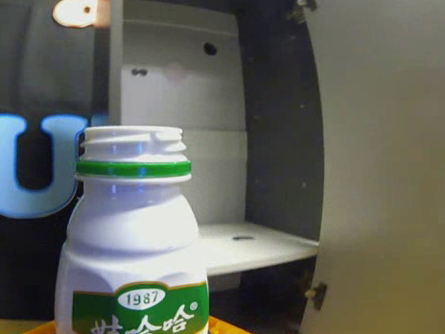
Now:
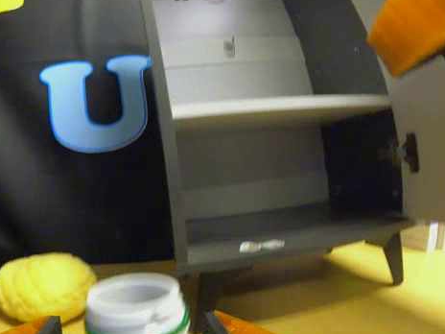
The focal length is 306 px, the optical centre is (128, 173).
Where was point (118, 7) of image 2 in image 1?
[65, 51]
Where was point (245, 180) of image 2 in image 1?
hidden
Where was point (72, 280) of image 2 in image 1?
out of view
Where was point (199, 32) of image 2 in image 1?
[150, 119]
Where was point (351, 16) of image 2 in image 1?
[315, 154]
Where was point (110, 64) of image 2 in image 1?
[45, 123]
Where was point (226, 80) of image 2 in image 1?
hidden
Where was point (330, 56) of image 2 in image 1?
[276, 171]
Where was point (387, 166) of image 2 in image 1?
[298, 291]
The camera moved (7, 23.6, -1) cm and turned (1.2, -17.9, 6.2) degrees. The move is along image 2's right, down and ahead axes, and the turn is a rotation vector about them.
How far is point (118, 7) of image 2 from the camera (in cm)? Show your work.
Same point in image 1: (65, 51)
Lens distortion: too large to triangulate
Depth ≈ 86.9 cm
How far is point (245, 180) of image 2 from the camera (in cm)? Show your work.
Same point in image 1: hidden, so can't triangulate
Depth ≈ 61.3 cm
